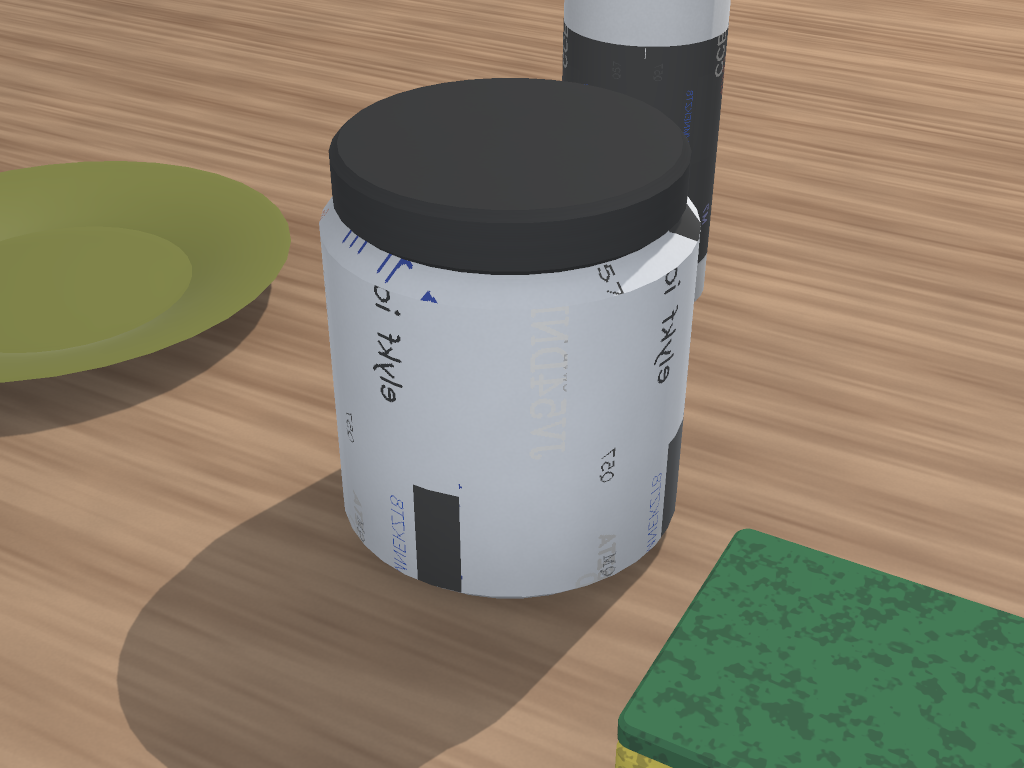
**How far is the point at 519,269 from me, looking through this camera, in inches?**
about 10.3 inches

**Find the distance between the point at 877,718 and the point at 389,348. [inches]**
about 4.9 inches

**Checking: how far is the point at 591,678 from my camera right now, in inches?**
about 11.5 inches

**Compute the depth of the point at 455,34 in camera coordinates. [inches]**
about 27.2 inches

